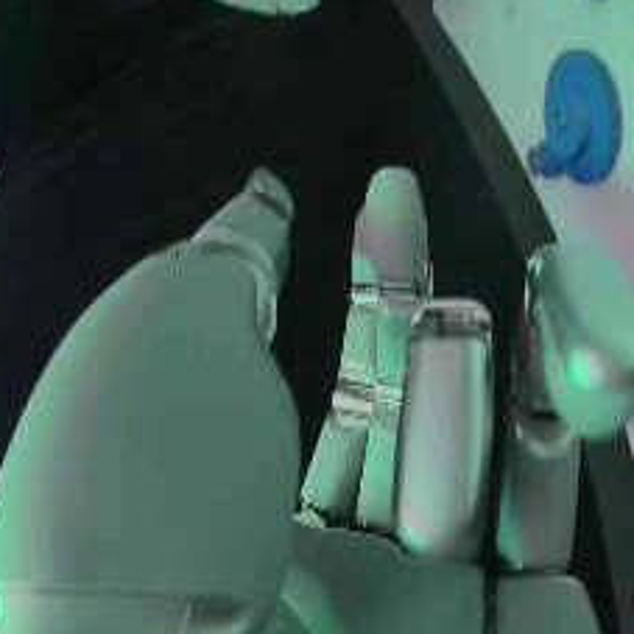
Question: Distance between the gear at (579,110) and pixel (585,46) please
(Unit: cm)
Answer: They're about 3.0 cm apart.

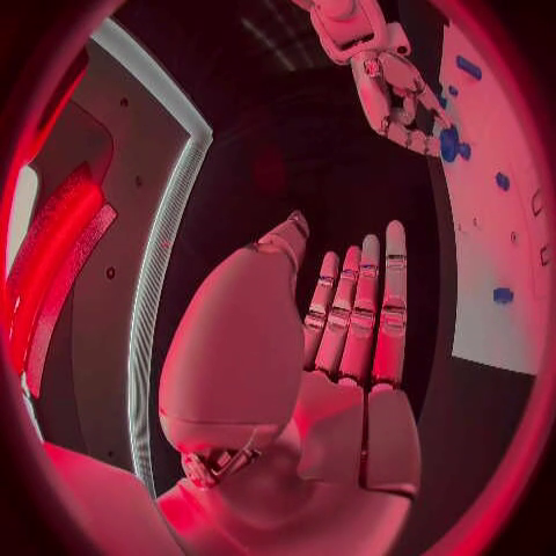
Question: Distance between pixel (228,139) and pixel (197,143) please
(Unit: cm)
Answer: They're about 49.8 cm apart.

